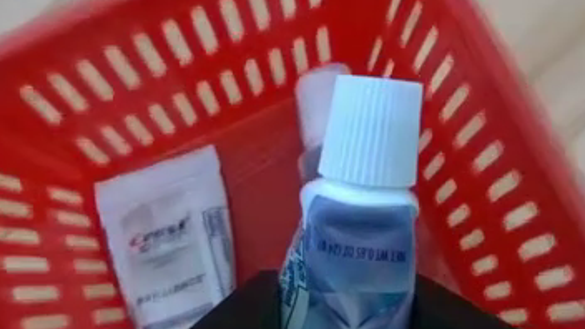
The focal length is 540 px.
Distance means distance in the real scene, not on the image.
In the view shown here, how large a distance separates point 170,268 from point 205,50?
0.056 meters

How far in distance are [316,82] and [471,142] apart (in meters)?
0.045

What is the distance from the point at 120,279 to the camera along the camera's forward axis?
139 millimetres

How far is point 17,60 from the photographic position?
112mm

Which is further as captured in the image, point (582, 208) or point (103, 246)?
point (103, 246)

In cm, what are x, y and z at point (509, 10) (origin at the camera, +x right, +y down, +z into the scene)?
(6.5, -4.6, 16.5)

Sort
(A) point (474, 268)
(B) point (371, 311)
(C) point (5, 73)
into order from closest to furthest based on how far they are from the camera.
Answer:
(B) point (371, 311), (C) point (5, 73), (A) point (474, 268)

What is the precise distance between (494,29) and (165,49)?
98 mm

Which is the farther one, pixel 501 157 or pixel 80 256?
pixel 80 256

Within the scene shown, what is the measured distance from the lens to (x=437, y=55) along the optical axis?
0.116m

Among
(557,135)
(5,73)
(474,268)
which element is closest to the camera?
(5,73)

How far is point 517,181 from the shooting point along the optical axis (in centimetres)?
10.5

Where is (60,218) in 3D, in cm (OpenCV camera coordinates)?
(-5.9, 1.4, 13.6)

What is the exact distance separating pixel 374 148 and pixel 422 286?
0.085 feet

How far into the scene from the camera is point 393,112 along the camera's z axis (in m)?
0.097

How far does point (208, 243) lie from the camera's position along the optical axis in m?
0.138

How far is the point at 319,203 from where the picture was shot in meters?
0.094

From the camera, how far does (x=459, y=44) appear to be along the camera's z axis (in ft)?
0.354

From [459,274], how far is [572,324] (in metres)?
0.039

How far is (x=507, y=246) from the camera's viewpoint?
0.379 feet

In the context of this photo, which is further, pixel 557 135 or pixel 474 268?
pixel 557 135

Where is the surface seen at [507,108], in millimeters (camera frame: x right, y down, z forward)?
(40, -10, 100)

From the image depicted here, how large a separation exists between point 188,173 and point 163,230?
0.67 inches
